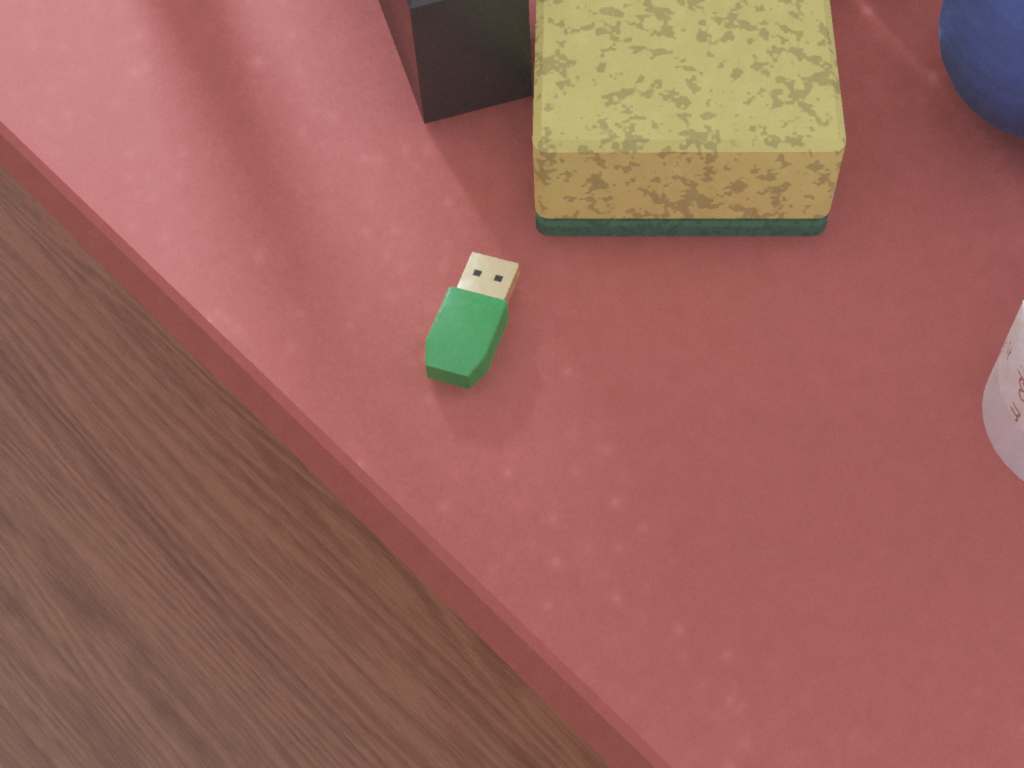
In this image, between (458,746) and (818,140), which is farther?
(458,746)

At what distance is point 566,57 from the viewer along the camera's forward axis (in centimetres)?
34.5

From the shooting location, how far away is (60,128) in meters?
0.39

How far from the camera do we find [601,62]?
34.4 centimetres

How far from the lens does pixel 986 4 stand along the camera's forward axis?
33.7 cm

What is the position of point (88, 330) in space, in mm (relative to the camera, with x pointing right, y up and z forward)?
(-323, 41, 1119)

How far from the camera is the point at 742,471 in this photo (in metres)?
0.33

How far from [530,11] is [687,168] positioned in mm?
91

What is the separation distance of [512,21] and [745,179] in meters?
0.07

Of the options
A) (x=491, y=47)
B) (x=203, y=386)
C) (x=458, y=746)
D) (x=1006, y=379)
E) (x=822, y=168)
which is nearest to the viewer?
(x=1006, y=379)

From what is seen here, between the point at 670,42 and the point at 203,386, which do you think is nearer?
the point at 670,42

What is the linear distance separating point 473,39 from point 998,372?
0.15 meters

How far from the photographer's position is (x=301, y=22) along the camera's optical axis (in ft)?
1.32

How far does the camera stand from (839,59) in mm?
388

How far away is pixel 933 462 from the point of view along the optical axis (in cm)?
32.4

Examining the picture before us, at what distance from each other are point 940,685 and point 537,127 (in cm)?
14.9

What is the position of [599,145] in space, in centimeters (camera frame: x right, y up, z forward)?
(2.0, 5.4, 33.2)

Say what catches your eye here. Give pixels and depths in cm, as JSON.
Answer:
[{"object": "plug", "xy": [471, 322], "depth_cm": 33.9}]
